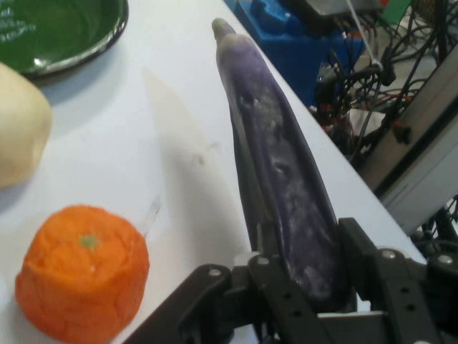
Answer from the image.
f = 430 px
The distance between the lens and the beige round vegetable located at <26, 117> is 233 mm.
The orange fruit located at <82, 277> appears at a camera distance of 189 mm.
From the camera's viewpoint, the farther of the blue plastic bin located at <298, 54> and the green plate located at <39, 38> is the blue plastic bin.
